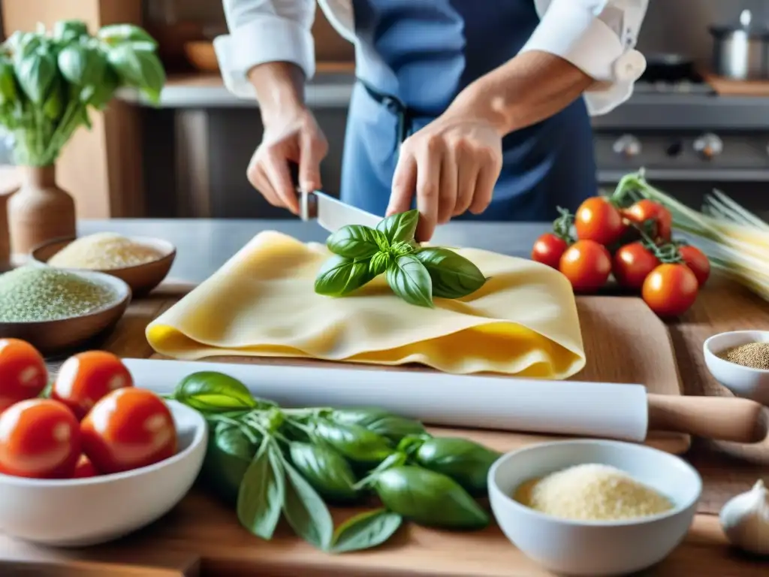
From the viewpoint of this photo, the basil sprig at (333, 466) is 1.08 m away.
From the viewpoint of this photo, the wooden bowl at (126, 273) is 1.49 m away.
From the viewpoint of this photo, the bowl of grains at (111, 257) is 1.50 m away.
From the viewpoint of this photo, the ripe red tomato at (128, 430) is 1.04 m away.
